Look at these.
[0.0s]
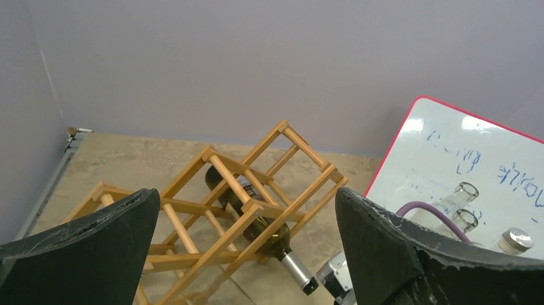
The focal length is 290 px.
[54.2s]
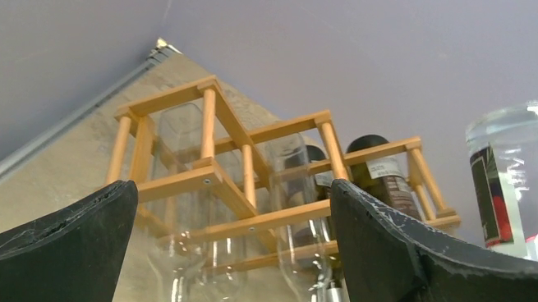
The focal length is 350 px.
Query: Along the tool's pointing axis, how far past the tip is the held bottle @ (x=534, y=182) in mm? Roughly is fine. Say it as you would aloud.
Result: seventy-one millimetres
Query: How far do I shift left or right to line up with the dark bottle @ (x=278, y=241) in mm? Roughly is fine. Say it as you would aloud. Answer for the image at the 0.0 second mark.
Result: thirty-eight millimetres to the right
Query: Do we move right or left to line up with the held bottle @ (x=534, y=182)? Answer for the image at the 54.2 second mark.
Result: right
